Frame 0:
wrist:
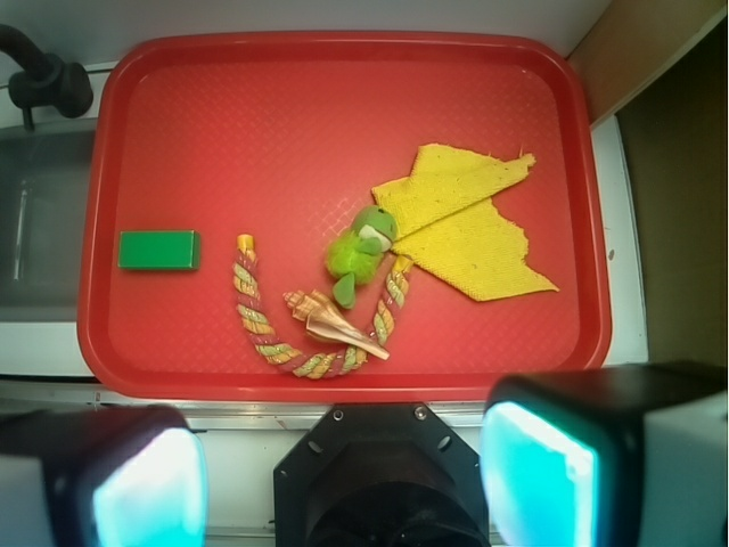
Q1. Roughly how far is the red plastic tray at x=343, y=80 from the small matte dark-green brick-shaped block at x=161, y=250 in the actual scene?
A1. around 20.4cm

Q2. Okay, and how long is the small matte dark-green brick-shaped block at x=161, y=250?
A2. around 6.4cm

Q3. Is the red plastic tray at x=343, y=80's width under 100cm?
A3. yes

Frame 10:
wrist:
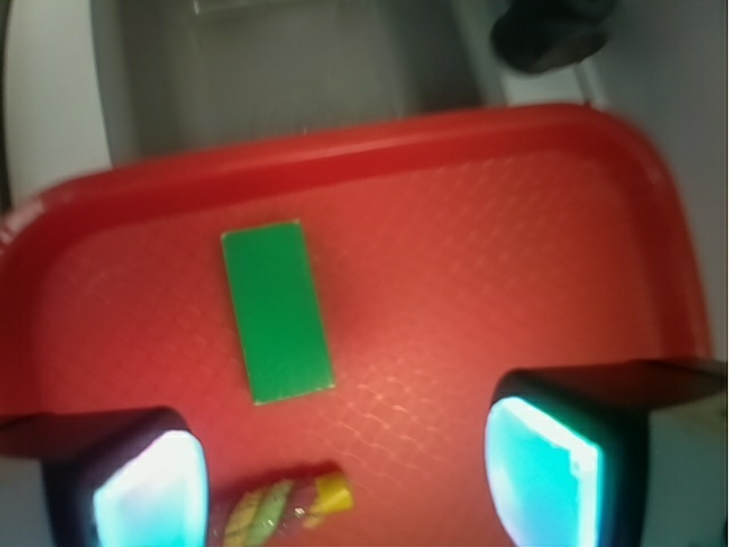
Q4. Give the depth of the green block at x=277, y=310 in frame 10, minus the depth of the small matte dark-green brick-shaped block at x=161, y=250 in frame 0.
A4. -15.4cm

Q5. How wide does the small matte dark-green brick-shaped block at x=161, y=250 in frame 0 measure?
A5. around 3.1cm

